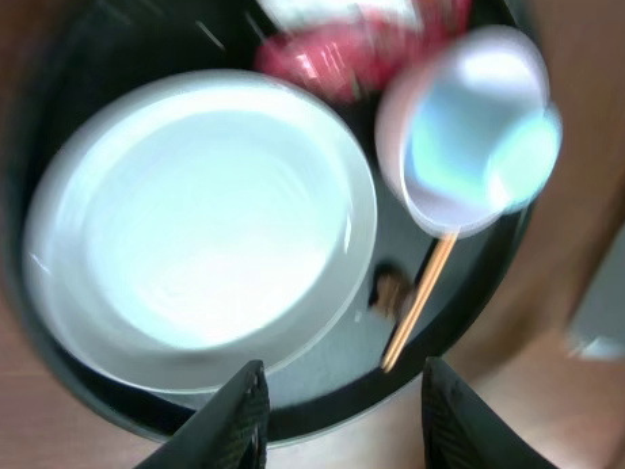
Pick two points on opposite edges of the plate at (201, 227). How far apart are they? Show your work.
Real span: about 19.0 cm
Edge pixels: (28, 286), (370, 175)
Span in pixels = sqrt((370 - 28)^2 + (286 - 175)^2) = 360 px
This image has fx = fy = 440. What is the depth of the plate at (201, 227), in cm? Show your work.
Distance = focal length * real span / span in pixels = 440 * 19.0 / 360 = 23.2 cm
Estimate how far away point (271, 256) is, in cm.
27.3
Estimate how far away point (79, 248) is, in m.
0.212
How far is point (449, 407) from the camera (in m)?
0.071
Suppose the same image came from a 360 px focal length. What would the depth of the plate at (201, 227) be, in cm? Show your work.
Distance = focal length * real span / span in pixels = 360 * 19.0 / 360 = 19.0 cm
